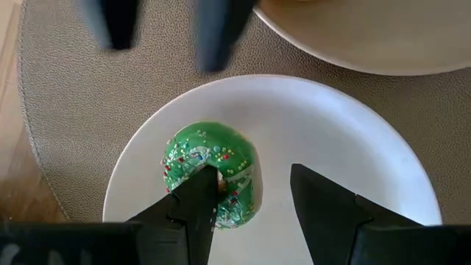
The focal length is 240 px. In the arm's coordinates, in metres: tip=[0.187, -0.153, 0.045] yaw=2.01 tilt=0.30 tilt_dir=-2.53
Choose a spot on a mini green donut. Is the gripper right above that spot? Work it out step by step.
Mini green donut: pixel (228, 157)
Spot straight below the gripper: (259, 176)
Error right in the image ≈ -0.013 m
Error up in the image ≈ 0.010 m
Image right, in the arm's axes = (cos(yaw), sin(yaw)) = (cos(2.01), sin(2.01)) = (-0.425, 0.905)
Image up, in the arm's axes = (-sin(yaw), cos(yaw)) = (-0.905, -0.425)
Move = error right × image right + error up × image up = -0.013 × (-0.425, 0.905) + 0.010 × (-0.905, -0.425) = (-0.004, -0.016) m
New position = tip + move = (0.187, -0.153) + (-0.004, -0.016) = (0.183, -0.169) m
Length of the move = √((-0.004)² + (-0.016)²) = 0.016 m
Lined up (within 0.02 m)? 0.016 < 0.02, so yes
